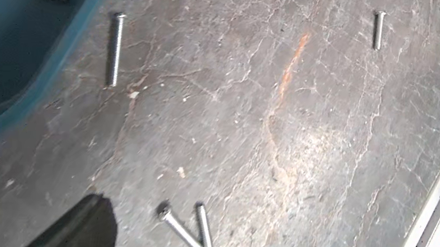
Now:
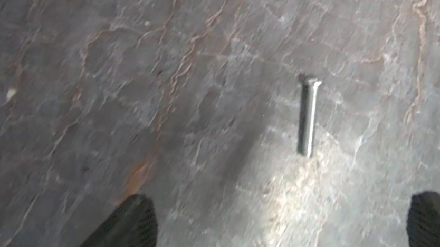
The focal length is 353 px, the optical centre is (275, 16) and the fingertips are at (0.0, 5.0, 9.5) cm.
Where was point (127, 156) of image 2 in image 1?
[299, 29]
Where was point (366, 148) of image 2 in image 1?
[404, 54]
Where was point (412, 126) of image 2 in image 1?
[426, 49]
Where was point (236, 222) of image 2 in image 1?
[345, 73]
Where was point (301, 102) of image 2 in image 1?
[374, 23]
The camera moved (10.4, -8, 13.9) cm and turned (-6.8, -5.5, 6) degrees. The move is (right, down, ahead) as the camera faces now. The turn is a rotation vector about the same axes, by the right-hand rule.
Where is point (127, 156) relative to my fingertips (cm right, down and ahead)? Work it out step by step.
Match in image 1: (299, 29)
Lens distortion: small
With the camera's turn undone = (299, 29) rotated by (6.8, 5.5, -6) degrees = (333, -17)
Shift in x = 333 - 127 = 206 px
Pixels from centre = 333 - 275 = 58 px
Depth = (focal length · move right - pixels from centre · move ahead) / shift = (353 · 10.4 - 58 · 13.9) / 206 = (3671.2 - 806.2) / 206 = 2865 / 206 = 13.9 cm
Right of the camera ≈ -5.8 cm
Down from the camera ≈ 5.2 cm
Offset = (right, down, depth) - fingertips = (-5.8, 5.2, 13.9) - (0.0, 5.0, 9.5) = (-5.8, 0.2, 4.4) cm
If I closed now, would that point be between the fingertips? no
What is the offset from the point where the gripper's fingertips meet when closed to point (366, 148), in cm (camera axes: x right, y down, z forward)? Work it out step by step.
Match in image 1: (404, 54)
Lens distortion: small
With the camera's turn undone = (404, 54) rotated by (6.8, 5.5, -6) degrees = (445, -3)
Shift in y = -3 - 148 = -151 px
Pixels from centre = -3 - 16 = -19 px
Depth = (focal length · move down - pixels from centre · move ahead) / shift = (353 · (-8) - (-19) · 13.9) / (-151) = (-2824 - (-264.1)) / (-151) = -2559.9 / (-151) = 17.0 cm
Right of the camera ≈ 4.4 cm
Down from the camera ≈ 6.0 cm
Offset = (right, down, depth) - fingertips = (4.4, 6.0, 17.0) - (0.0, 5.0, 9.5) = (4.4, 1.0, 7.5) cm
If I closed now, would that point be between the fingertips? no
